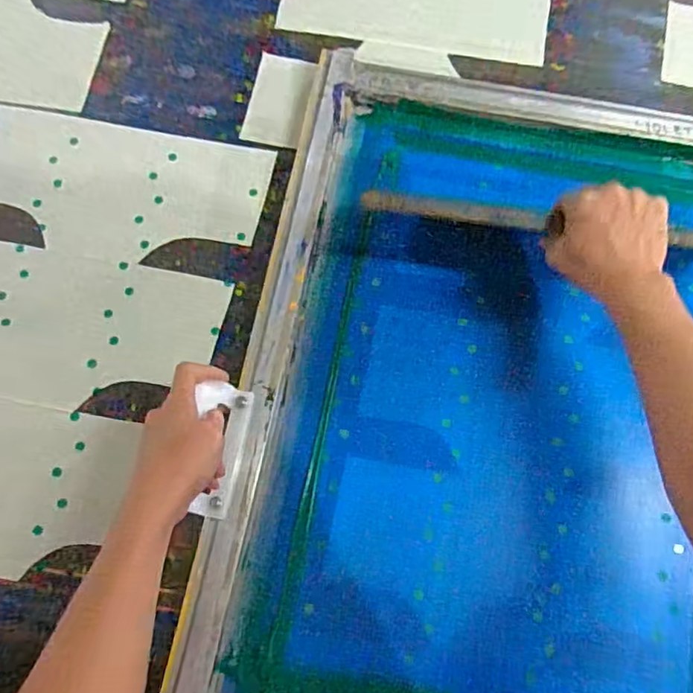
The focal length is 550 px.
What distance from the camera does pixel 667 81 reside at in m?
0.69

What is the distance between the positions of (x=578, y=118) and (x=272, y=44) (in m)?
0.39

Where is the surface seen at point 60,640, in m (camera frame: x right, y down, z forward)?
(-0.194, 0.204, 0.368)

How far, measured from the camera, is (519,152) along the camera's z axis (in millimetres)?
652

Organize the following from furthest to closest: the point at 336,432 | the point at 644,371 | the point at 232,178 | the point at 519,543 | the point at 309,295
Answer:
the point at 232,178 > the point at 309,295 > the point at 336,432 > the point at 519,543 > the point at 644,371

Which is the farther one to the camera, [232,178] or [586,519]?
[232,178]

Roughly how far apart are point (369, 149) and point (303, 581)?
0.48 m

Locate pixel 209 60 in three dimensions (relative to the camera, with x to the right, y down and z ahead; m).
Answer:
(-0.156, -0.330, 0.761)

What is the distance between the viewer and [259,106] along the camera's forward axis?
0.73 m

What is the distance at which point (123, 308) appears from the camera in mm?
626

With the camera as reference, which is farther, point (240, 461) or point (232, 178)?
point (232, 178)

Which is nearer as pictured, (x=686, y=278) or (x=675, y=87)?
(x=686, y=278)

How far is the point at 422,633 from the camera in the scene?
1.506 ft

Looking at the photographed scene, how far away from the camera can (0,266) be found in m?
0.65

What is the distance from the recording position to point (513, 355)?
0.56 m

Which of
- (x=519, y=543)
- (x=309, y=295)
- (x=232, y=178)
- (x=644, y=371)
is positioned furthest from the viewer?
(x=232, y=178)

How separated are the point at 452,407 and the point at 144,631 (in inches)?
13.17

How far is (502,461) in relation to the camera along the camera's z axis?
20.55 inches

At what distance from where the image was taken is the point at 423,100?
67.7cm

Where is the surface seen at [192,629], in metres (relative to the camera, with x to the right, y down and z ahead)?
(-0.132, 0.248, 0.455)

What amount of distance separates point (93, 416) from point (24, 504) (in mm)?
102

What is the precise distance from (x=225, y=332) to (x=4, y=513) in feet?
0.88

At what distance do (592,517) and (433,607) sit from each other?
0.18 m
